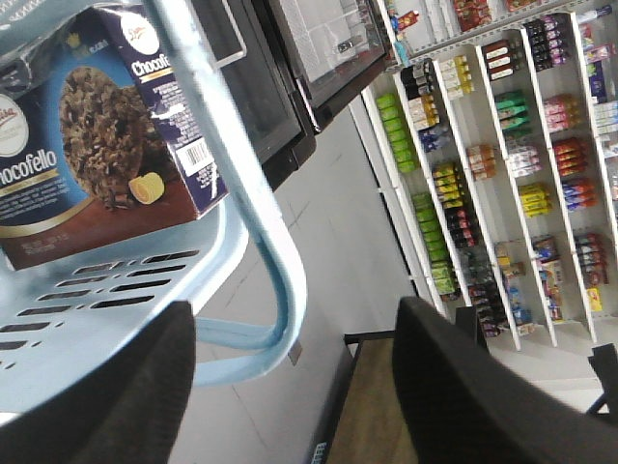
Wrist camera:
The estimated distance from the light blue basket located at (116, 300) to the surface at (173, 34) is 17 centimeters.
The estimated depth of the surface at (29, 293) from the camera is 32 centimeters.
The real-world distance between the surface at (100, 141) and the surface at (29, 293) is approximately 13 centimeters.
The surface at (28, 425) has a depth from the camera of 7 centimeters.
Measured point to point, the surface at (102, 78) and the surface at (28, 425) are 22 centimeters apart.
